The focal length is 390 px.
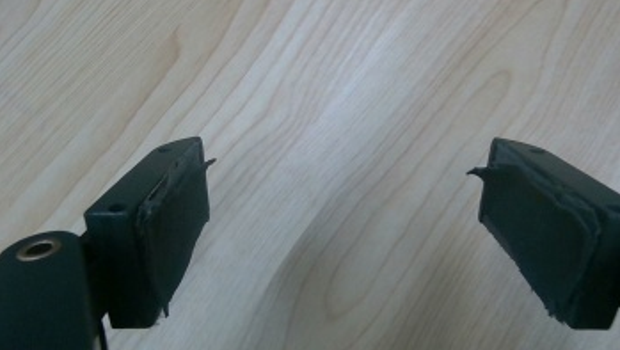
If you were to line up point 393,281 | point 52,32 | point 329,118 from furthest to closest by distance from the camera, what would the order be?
1. point 52,32
2. point 329,118
3. point 393,281

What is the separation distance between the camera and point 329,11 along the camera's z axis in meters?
0.166

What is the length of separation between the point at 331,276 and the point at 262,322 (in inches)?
1.10

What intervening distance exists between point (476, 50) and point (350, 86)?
5.0 centimetres

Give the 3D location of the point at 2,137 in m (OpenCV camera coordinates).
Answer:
(-0.142, -0.017, 0.179)

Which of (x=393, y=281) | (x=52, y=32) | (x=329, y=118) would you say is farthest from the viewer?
(x=52, y=32)

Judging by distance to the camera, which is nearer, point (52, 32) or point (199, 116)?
point (199, 116)

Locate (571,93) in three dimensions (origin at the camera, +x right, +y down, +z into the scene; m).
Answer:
(0.091, -0.029, 0.131)

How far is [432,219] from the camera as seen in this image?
0.420 feet

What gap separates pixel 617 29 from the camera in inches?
5.36

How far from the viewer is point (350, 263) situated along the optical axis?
5.08 inches

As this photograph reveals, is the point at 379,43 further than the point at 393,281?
Yes

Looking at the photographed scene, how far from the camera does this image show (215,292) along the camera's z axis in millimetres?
137

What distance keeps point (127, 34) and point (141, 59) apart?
0.019 meters

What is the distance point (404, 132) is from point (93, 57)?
15.1 centimetres

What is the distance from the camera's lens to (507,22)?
0.482ft

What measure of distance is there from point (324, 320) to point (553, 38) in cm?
13.1

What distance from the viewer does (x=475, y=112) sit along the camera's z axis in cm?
13.7

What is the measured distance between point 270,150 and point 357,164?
34 mm

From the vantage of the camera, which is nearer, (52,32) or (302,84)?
(302,84)

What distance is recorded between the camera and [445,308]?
11.7cm

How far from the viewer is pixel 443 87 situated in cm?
14.3

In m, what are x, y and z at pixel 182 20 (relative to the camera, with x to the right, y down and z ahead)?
(-0.061, -0.074, 0.183)
